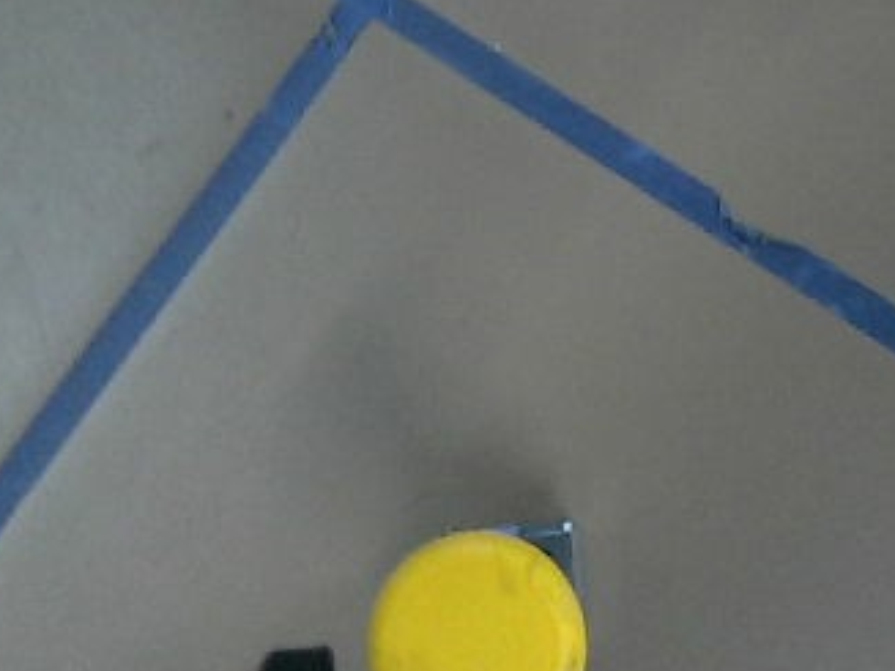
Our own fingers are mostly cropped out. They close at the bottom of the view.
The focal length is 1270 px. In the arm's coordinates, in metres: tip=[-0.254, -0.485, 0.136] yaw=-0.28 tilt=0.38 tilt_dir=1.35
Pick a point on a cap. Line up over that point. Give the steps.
Cap: pixel (480, 620)
Where the gripper would land: (692, 622)
Gap right in the image ≈ -0.038 m
Gap up in the image ≈ 0.004 m
Image right, in the arm's axes = (cos(yaw), sin(yaw)) = (cos(-0.28), sin(-0.28)) = (0.961, -0.276)
Image up, in the arm's axes = (-sin(yaw), cos(yaw)) = (0.276, 0.961)
Move = gap right · image right + gap up · image up = -0.038 · (0.961, -0.276) + 0.004 · (0.276, 0.961) = (-0.035, 0.014) m
Goal = tip + move = (-0.254, -0.485) + (-0.035, 0.014) = (-0.289, -0.471) m
Length of the move = √((-0.035)² + 0.014²) = 0.038 m
Lined up to begin with (within 0.02 m)? 0.038 ≥ 0.02, so no
